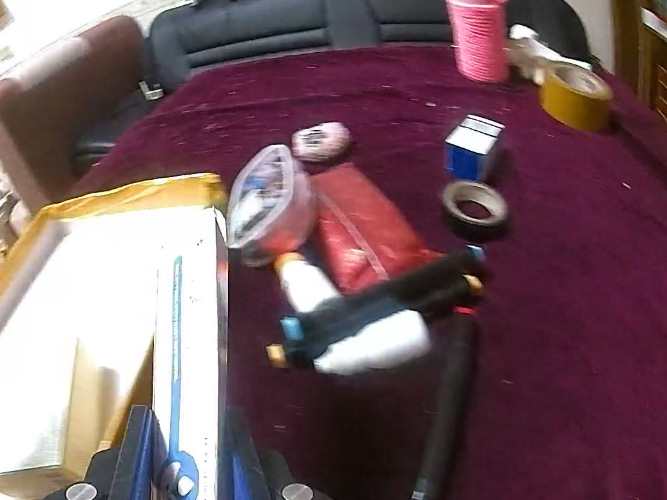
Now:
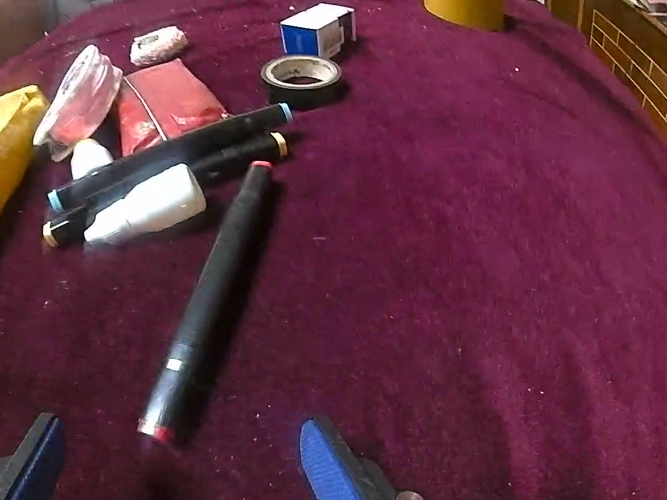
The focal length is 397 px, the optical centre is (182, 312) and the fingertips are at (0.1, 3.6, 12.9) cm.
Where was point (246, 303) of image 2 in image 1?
[463, 444]
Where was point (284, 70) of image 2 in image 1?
[457, 195]
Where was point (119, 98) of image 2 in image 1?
[318, 214]
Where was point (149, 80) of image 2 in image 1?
[339, 194]
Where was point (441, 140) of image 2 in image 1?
[589, 280]
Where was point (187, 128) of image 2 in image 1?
[401, 265]
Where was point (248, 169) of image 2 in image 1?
[455, 314]
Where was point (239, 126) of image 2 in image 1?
[443, 268]
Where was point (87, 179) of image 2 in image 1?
[322, 311]
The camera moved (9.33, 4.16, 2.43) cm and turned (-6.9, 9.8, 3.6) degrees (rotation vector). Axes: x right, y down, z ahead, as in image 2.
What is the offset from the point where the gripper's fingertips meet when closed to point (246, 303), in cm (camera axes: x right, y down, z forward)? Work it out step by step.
In image 1: (463, 444)
Lens distortion: too large to triangulate
Depth by eye ≈ 16.7 cm
Right of the camera = (x − centre x) × depth / focal length = (246 − 182) × 16.7 / 397 = 2.7 cm
Down from the camera = (y − centre y) × depth / focal length = (303 − 312) × 16.7 / 397 = -0.4 cm
Offset = (right, down, depth) − fingertips = (2.7, -0.4, 16.7) − (0.1, 3.6, 12.9) = (2.6, -4.0, 3.8) cm
If I closed now, would that point be between the fingertips? no
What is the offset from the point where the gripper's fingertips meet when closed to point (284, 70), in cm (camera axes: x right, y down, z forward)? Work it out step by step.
In image 1: (457, 195)
Lens distortion: too large to triangulate
Depth by eye ≈ 24.9 cm
Right of the camera ≈ 7.6 cm
Down from the camera ≈ -18.1 cm
Offset = (right, down, depth) − fingertips = (7.6, -18.1, 24.9) − (0.1, 3.6, 12.9) = (7.5, -21.7, 12.0) cm
If I closed now, would that point be between the fingertips? no
